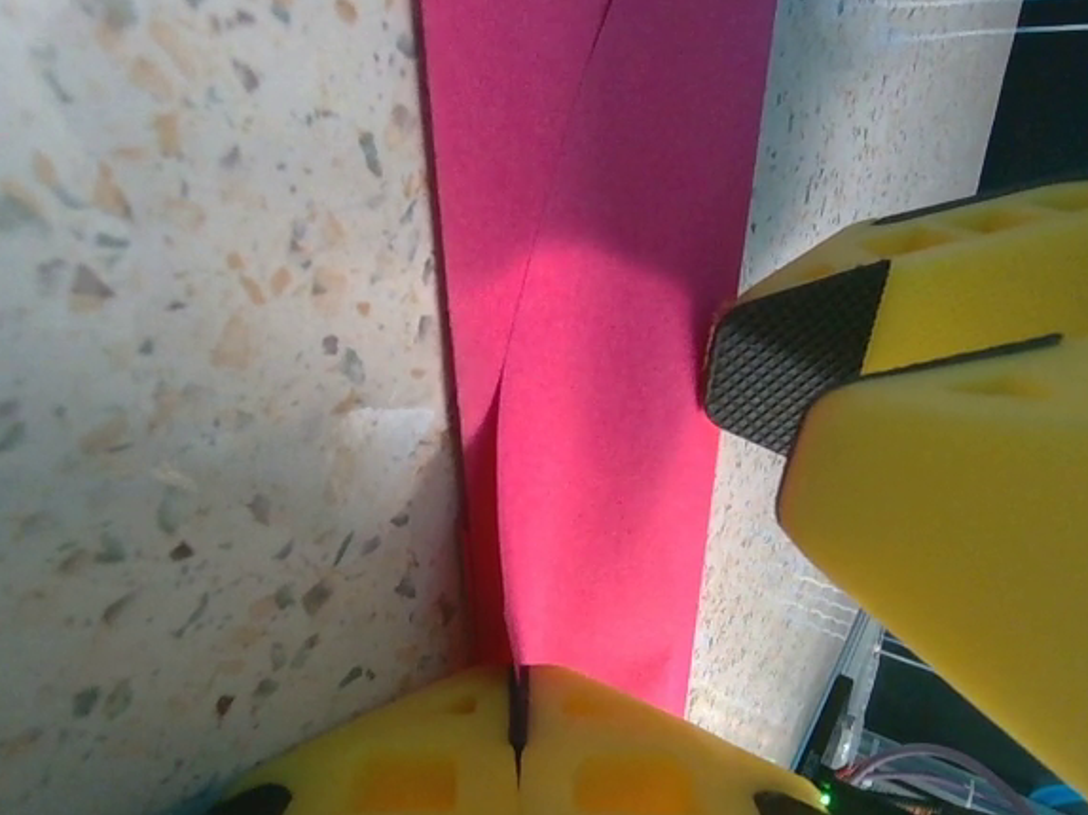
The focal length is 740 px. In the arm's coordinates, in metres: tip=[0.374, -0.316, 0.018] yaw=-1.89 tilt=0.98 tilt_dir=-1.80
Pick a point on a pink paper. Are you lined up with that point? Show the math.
Pink paper: at (596, 207)
Spot straight below the gripper: (477, 685)
Offset right in the picture: about 0.020 m
Offset up in the picture: about 0.058 m
Picture right, in the arm's axes = (cos(yaw), sin(yaw)) = (cos(-1.89), sin(-1.89)) = (-0.314, -0.949)
Picture up, in the arm's axes = (-sin(yaw), cos(yaw)) = (0.949, -0.314)
Move = offset right * picture right + offset up * picture up = 0.020 * (-0.314, -0.949) + 0.058 * (0.949, -0.314) = (0.049, -0.037) m
New position = tip + move = (0.374, -0.316) + (0.049, -0.037) = (0.423, -0.353) m
Distance to move = sqrt(0.049^2 + (-0.037)^2) = 0.061 m
Lined up (within 0.02 m)? 0.061 >= 0.02, so no
